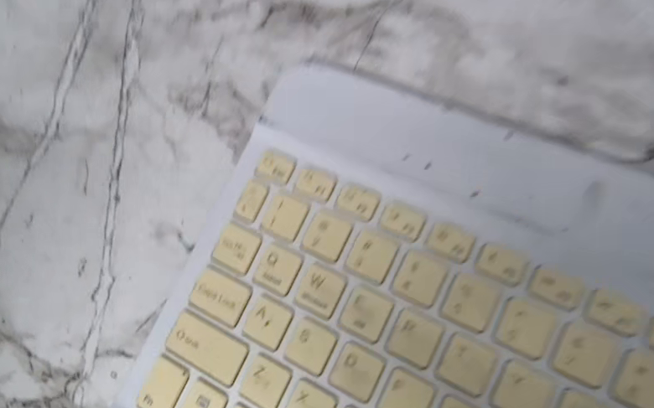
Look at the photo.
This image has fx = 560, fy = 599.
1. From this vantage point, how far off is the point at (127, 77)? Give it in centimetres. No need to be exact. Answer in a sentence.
Along the camera's viewing axis, the point at (127, 77) is 25 cm out.
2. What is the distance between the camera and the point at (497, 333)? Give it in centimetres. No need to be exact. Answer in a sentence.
In this image, the depth of the point at (497, 333) is roughly 18 cm.
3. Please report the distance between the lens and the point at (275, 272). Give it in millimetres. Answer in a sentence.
The z-distance from the camera to the point at (275, 272) is 206 mm.
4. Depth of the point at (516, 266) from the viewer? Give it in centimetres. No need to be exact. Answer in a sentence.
The depth of the point at (516, 266) is 19 cm.
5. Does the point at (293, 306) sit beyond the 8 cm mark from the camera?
yes
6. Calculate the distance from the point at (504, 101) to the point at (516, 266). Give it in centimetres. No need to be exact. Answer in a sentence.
The segment joining the point at (504, 101) and the point at (516, 266) has a length of 6 cm.
